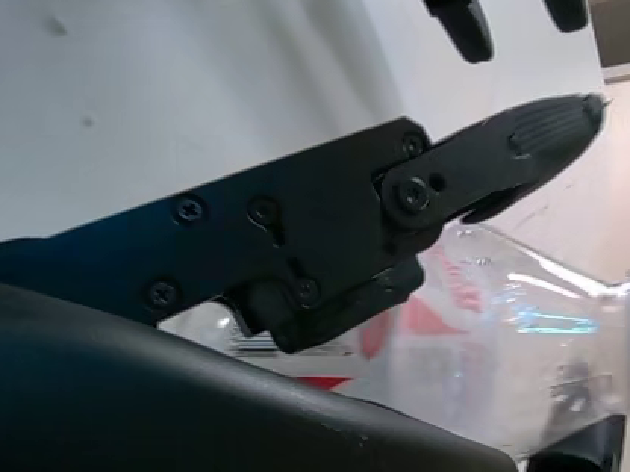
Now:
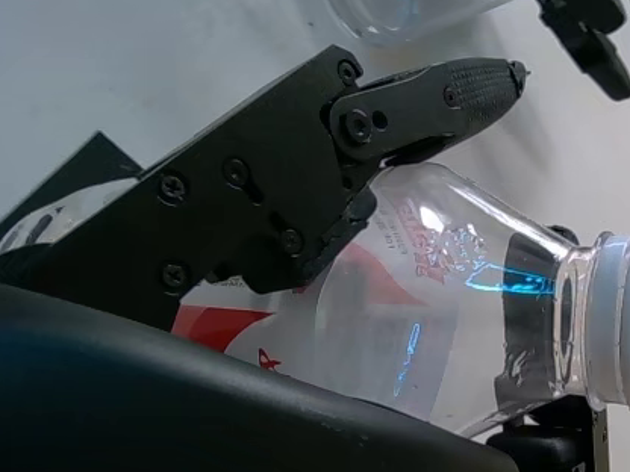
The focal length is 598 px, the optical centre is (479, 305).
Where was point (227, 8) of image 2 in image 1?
out of view
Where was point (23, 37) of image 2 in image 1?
out of view
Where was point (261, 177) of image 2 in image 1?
on the gripper
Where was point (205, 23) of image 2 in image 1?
out of view
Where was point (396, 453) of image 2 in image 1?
on the gripper
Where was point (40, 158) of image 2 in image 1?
out of view
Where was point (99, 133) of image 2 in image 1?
out of view
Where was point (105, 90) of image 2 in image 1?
out of view
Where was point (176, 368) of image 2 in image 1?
on the gripper
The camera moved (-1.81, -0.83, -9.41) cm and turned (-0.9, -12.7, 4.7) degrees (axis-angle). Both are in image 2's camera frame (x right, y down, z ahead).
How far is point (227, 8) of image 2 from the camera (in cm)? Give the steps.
Same point in image 1: out of view, so can't triangulate
Estimated depth ≈ 24.9 cm
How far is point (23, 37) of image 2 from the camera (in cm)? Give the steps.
Same point in image 1: out of view, so can't triangulate
Estimated depth ≈ 19.1 cm
